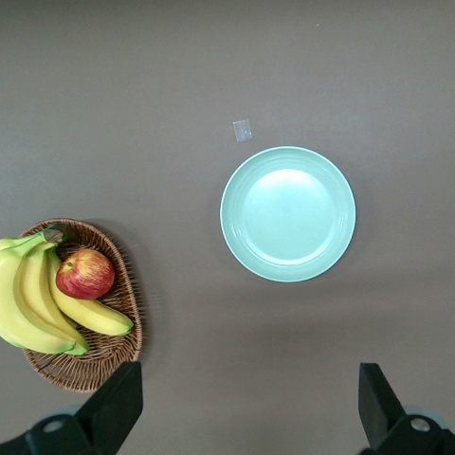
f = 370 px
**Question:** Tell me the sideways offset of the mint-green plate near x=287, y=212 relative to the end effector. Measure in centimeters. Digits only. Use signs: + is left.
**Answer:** -2.9

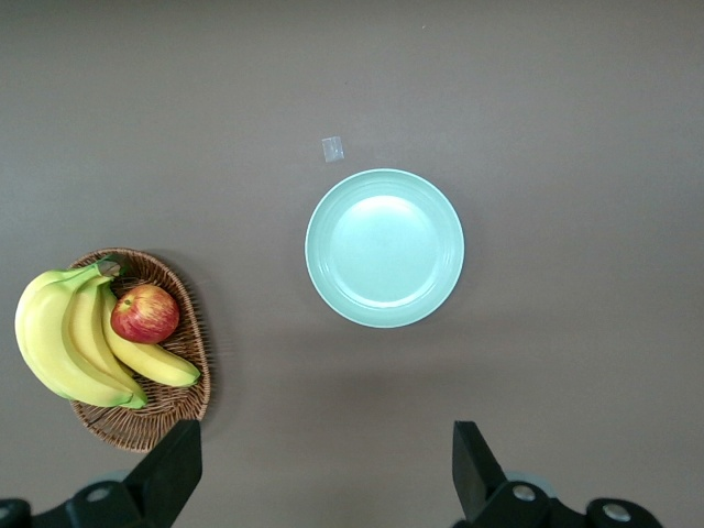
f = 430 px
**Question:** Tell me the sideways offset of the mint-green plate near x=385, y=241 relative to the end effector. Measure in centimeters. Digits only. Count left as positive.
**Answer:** -4.8

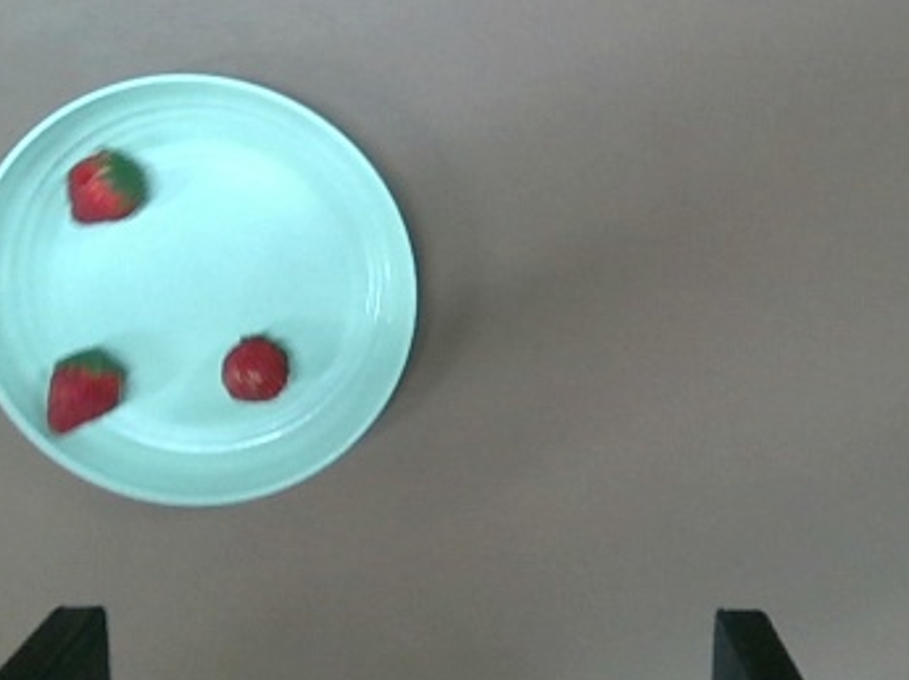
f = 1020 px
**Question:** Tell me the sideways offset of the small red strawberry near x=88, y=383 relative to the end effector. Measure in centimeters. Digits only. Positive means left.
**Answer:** 16.7

